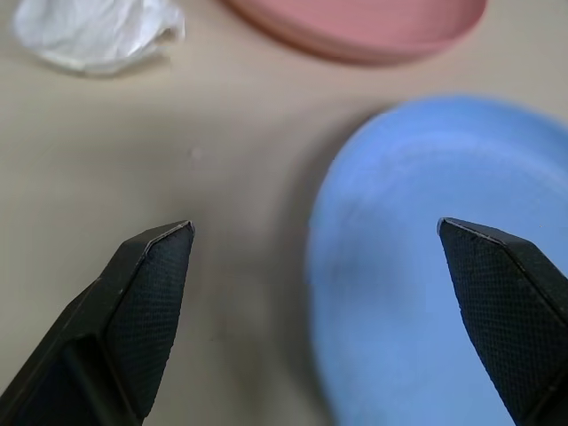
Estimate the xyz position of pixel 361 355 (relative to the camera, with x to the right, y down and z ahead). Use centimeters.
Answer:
(2.9, 4.9, 12.1)

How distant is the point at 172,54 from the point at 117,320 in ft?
0.459

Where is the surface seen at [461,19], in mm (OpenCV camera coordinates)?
(109, -117, 208)

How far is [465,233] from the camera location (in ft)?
0.292

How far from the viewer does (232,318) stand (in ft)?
0.392

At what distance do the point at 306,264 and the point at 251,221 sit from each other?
27 mm

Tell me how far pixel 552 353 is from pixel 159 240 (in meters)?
0.079

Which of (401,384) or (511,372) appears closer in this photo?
(511,372)

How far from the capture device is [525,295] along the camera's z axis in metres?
0.067

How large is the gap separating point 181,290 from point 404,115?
0.125 metres

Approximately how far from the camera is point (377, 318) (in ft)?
0.417

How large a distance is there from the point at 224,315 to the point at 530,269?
0.088 meters

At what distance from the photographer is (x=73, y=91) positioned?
0.141 metres

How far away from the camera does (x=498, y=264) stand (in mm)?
75

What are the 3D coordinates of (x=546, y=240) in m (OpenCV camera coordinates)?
(0.135, 0.014, 0.175)

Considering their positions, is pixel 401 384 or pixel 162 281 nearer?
pixel 162 281

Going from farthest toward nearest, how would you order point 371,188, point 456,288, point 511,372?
point 371,188 → point 456,288 → point 511,372

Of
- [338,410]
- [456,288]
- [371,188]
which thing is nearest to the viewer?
[456,288]

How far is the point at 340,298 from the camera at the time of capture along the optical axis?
5.02 inches

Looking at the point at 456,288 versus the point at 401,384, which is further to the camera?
the point at 401,384

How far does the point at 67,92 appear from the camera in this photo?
140mm

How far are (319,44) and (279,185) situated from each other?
3.34 inches

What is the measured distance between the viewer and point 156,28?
5.97 inches
